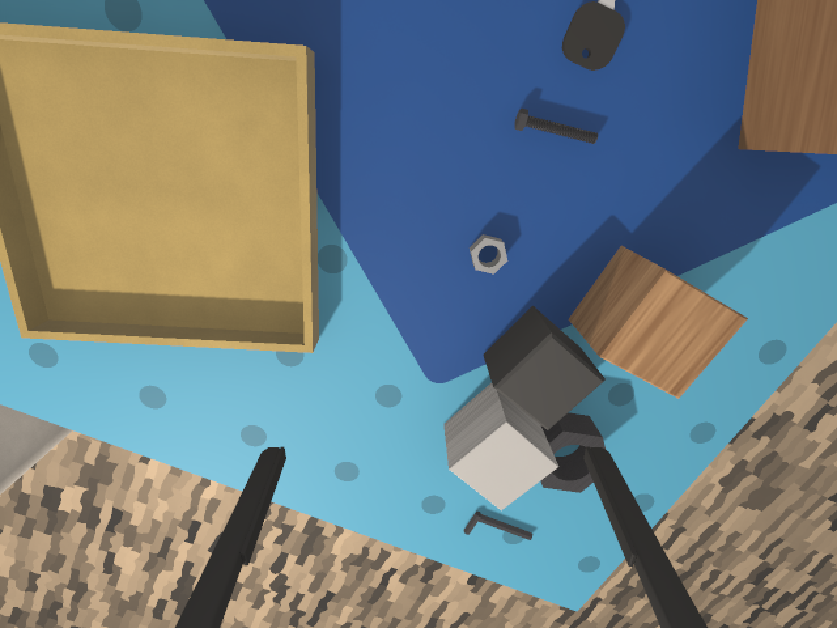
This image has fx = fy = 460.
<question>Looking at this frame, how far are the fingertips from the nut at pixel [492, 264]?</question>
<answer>4.9 inches.</answer>
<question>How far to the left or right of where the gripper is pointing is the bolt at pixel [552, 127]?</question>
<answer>Right: 2.1 inches.</answer>
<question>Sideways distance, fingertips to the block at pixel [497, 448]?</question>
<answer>Right: 1.3 inches.</answer>
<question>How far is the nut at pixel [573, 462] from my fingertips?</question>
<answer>7.1 inches.</answer>
